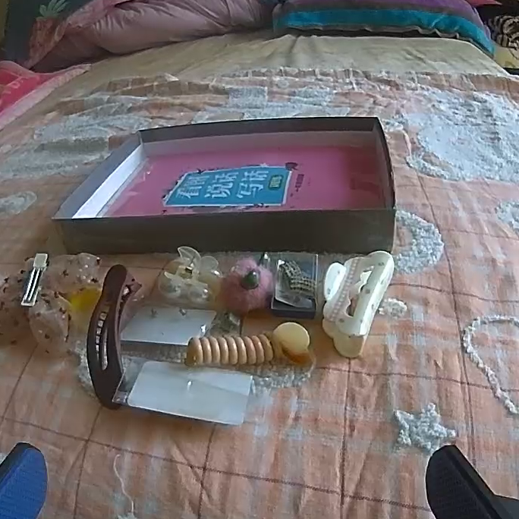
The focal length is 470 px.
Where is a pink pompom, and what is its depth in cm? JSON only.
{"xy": [247, 285], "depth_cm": 31.5}
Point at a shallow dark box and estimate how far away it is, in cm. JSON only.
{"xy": [87, 227], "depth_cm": 39.4}
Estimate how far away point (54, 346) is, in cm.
32.4
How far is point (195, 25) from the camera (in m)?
1.25
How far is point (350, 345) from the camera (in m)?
0.29
